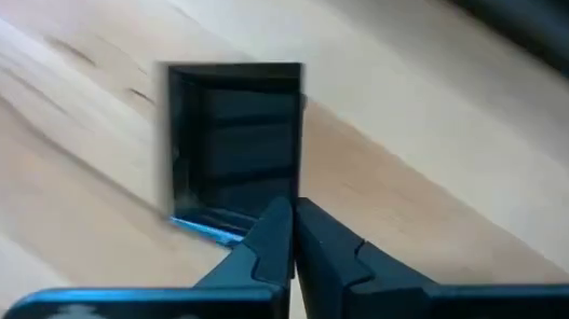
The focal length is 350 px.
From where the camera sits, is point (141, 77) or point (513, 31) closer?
point (513, 31)

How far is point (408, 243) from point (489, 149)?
0.147 feet

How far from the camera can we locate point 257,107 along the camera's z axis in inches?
5.24

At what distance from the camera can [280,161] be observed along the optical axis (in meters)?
0.135

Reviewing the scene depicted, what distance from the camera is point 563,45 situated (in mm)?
113

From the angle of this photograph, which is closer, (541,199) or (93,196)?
(541,199)

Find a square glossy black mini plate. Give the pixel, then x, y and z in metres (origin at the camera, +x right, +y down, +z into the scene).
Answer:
(235, 141), at (-0.019, -0.007, 0.137)

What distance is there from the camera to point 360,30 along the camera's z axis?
4.96 inches

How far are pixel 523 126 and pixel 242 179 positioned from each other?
0.337ft

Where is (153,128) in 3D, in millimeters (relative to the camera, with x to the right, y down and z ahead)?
(-54, -13, 141)

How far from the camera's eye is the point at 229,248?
0.479ft

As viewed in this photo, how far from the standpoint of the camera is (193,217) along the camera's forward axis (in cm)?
14.2

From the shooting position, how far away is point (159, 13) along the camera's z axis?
13.3 cm

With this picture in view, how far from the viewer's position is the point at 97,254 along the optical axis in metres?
0.154

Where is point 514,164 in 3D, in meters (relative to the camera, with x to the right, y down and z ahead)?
(0.081, 0.002, 0.128)

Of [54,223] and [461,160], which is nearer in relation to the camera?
[461,160]

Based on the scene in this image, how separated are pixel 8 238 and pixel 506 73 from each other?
0.722 ft

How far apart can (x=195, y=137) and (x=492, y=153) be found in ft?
0.361
